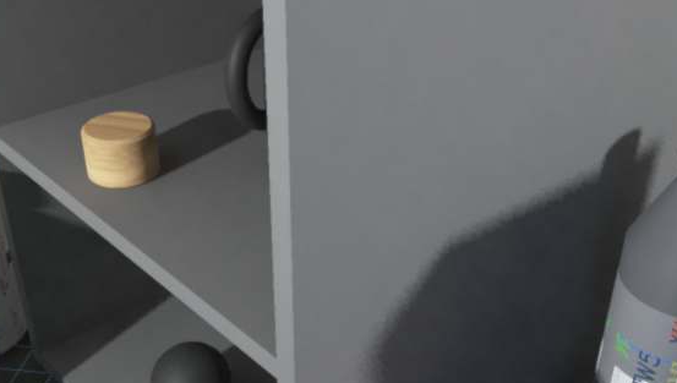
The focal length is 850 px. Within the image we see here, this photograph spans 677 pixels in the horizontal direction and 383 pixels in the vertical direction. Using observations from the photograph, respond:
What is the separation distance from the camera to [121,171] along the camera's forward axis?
0.380 metres

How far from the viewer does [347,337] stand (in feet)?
0.974

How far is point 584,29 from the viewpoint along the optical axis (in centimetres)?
32.6

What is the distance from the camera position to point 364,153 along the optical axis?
0.264m

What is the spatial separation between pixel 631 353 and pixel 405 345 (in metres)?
0.139

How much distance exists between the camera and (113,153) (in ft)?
1.231

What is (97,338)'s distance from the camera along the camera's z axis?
52.1cm

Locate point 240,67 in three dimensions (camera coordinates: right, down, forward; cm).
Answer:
(-4.2, -5.3, 36.7)

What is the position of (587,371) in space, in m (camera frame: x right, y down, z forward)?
(0.142, 0.103, 0.477)

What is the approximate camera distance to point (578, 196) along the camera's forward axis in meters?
0.380

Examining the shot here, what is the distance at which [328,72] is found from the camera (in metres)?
0.239

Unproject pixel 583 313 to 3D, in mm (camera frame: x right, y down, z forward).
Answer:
(129, 64, 439)

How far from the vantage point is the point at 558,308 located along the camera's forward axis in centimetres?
41.5
